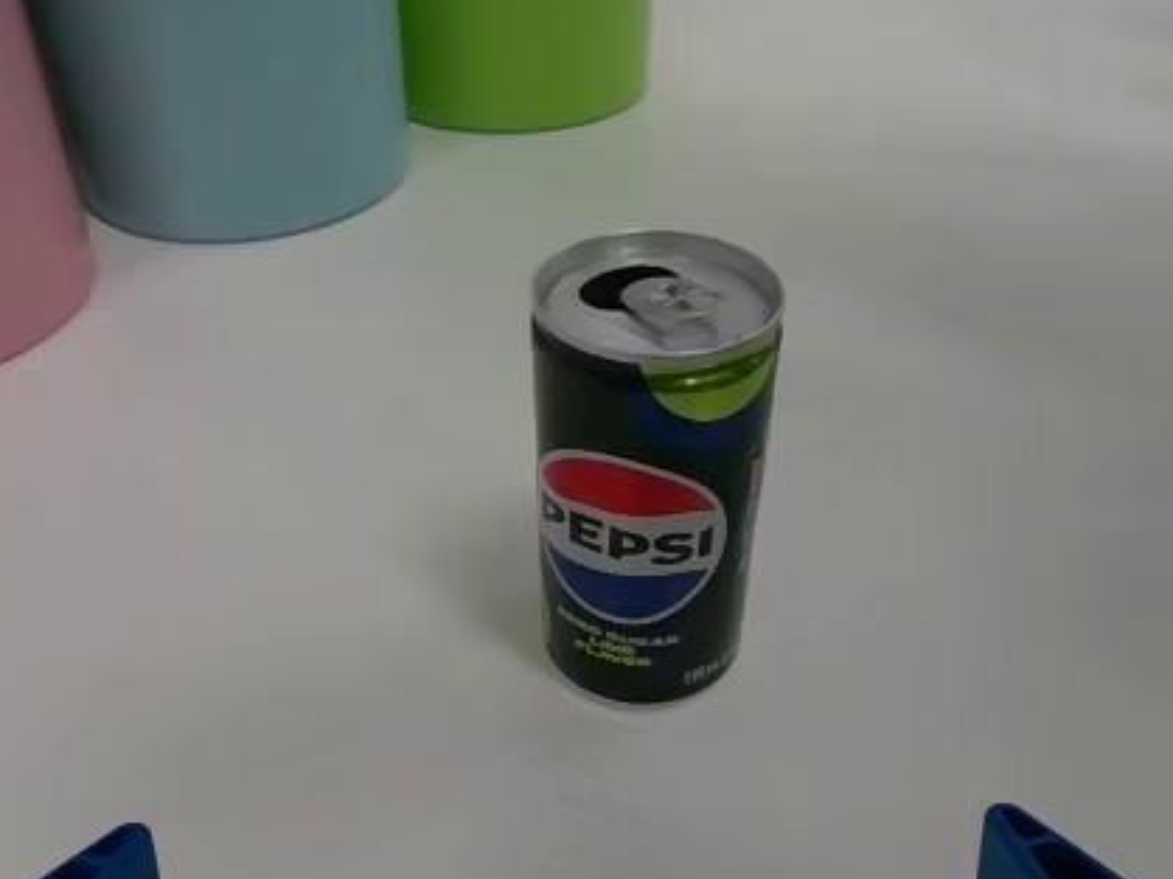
Side to side, the width of the can near <655, 467> is about 2 inches.
Based on the photo, the length of the can near <655, 467> is estimated at 4 inches.
Along the camera's viewing axis, the can near <655, 467> is 9 inches out.
